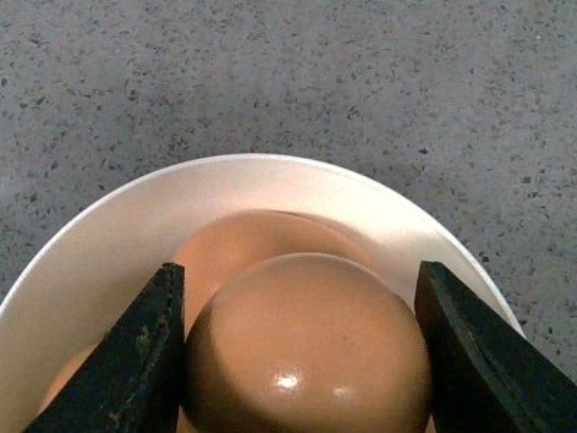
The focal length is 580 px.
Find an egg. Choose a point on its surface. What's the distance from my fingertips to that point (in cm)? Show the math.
Where the fingertips would meet: at (287, 284), depth ≈ 10.0 cm
Egg: at (306, 396), depth ≈ 7.8 cm
Ahead = object depth - fingertip depth = 7.8 - 10.0 = -2.2 cm
Right of the fingertips ≈ 0.1 cm
Down from the fingertips ≈ 1.0 cm
Distance = √(ahead² + right² + down²) = √((-2.2)² + 0.1² + 1.0²) = 2.4 cm
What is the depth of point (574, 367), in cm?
16.2
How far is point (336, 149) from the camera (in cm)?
20.2
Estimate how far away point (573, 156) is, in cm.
20.1
